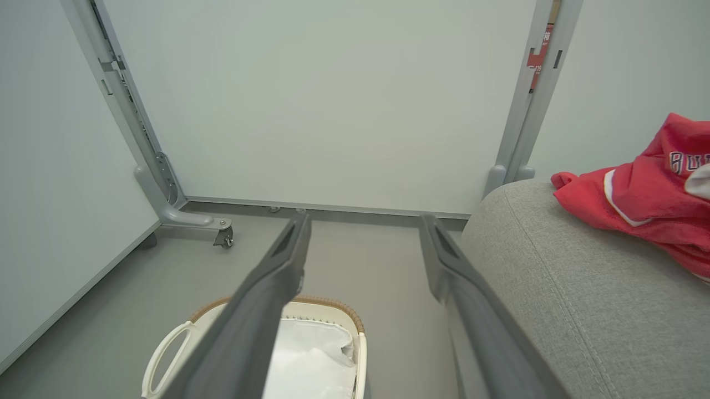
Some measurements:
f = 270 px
The camera sees the clothing located at (643, 194) at a depth of 24.2 cm.
The seat located at (555, 277) lies at roughly 27.8 cm from the camera.
The estimated depth of the caster located at (225, 237) from the camera is 77.1 cm.
Between the spot at pixel (418, 51) and the basket located at (327, 301), the one lying at greater depth is the spot at pixel (418, 51).
The estimated depth of the spot at pixel (368, 357) from the camera is 52.6 cm.
By my estimate, the sheet located at (311, 354) is 48.9 cm from the camera.
